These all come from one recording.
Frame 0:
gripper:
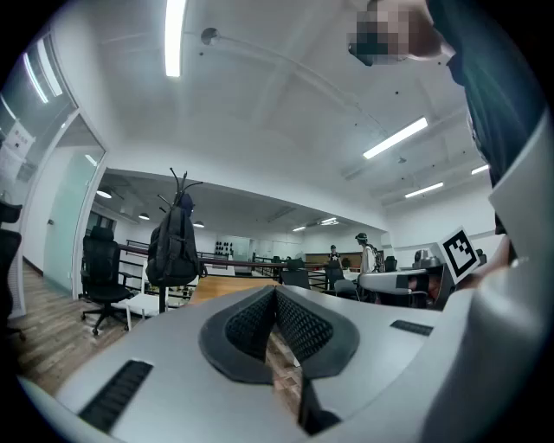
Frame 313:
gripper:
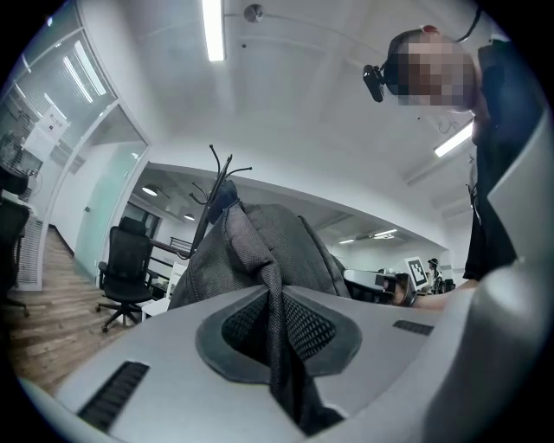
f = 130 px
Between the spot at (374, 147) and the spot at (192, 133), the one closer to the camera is the spot at (192, 133).
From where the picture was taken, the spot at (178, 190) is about 4.47 m away.
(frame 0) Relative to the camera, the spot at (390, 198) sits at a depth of 4.24 m.
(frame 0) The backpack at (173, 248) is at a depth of 0.61 m.
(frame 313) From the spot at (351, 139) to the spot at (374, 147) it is 0.55 m.
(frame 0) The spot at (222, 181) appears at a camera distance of 1.94 m.
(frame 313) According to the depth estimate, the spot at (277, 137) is 1.99 m from the camera.
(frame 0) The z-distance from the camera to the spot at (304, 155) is 2.91 m.
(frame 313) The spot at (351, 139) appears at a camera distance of 2.19 m.
